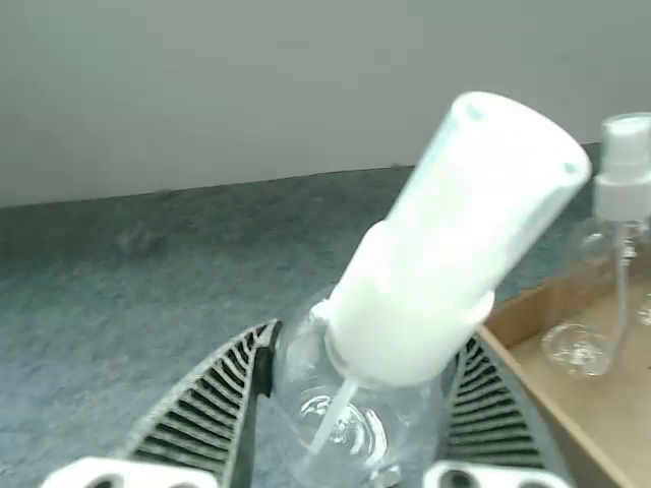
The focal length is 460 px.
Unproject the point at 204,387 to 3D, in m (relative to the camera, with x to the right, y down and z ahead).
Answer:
(-0.029, 0.031, 0.100)

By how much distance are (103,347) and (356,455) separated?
30.0 centimetres

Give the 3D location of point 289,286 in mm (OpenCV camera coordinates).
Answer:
(-37, 32, 358)

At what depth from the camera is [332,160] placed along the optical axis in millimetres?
458

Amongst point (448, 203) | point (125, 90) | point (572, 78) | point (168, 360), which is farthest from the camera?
point (125, 90)

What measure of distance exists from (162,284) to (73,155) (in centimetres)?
20.5

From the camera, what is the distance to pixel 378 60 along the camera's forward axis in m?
0.389

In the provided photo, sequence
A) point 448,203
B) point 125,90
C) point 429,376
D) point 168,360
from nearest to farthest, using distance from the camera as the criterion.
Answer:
point 448,203 → point 429,376 → point 168,360 → point 125,90

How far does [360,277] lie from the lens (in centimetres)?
9.7

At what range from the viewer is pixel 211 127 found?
0.447 m

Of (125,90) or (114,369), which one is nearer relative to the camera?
(114,369)

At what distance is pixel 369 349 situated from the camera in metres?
0.097

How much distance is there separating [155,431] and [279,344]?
1.52 inches

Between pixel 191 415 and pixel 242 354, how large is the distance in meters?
0.025

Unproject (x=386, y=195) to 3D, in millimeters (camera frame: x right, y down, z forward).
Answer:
(45, -45, 422)

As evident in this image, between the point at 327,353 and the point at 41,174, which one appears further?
the point at 41,174

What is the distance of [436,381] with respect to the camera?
0.106 meters

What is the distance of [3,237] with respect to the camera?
493 millimetres

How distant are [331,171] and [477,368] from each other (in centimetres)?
37.9

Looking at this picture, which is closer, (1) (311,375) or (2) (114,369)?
(1) (311,375)

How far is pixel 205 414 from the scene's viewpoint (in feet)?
0.308

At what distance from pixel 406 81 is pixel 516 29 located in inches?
3.66

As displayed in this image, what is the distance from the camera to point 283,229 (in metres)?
0.414
